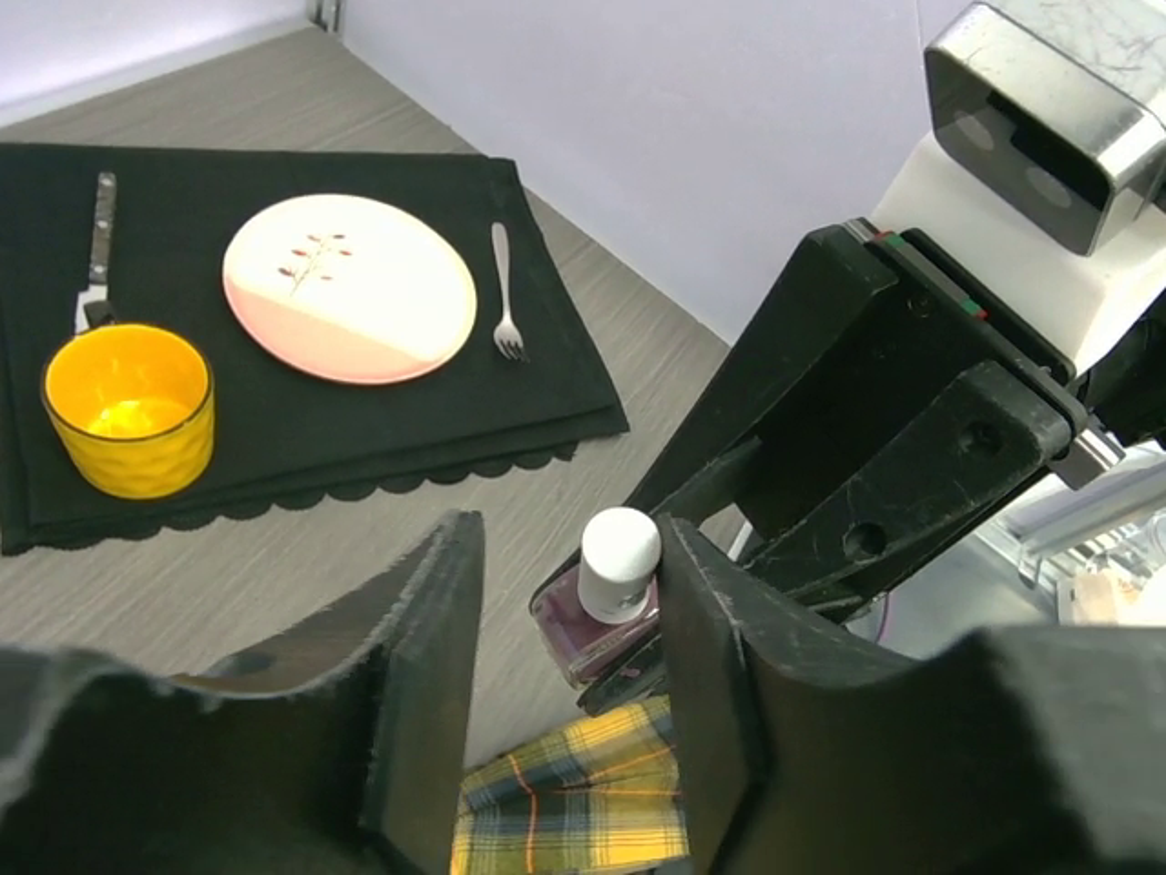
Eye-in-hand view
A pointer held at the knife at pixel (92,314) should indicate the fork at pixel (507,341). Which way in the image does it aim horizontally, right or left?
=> Right
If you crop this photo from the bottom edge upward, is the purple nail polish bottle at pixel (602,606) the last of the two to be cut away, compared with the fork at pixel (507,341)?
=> No
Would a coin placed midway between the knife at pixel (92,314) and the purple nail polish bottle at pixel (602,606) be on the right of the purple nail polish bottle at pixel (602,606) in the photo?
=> No
